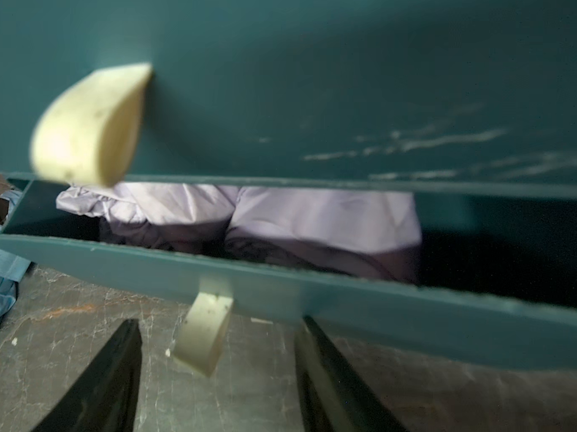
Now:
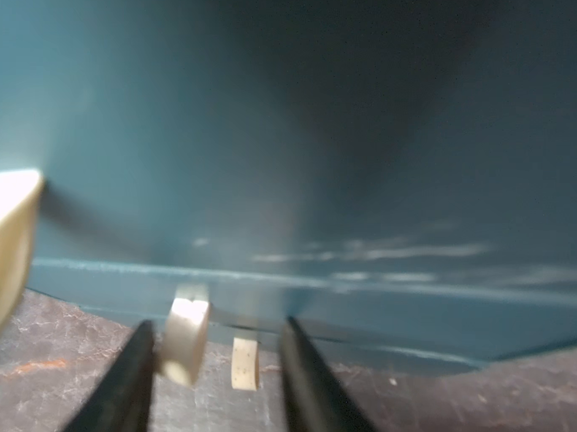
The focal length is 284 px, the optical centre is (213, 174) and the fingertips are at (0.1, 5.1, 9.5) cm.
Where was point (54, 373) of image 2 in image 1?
[83, 317]
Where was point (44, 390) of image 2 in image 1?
[75, 331]
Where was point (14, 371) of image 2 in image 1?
[46, 316]
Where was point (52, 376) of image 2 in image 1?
[81, 319]
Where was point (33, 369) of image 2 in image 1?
[63, 314]
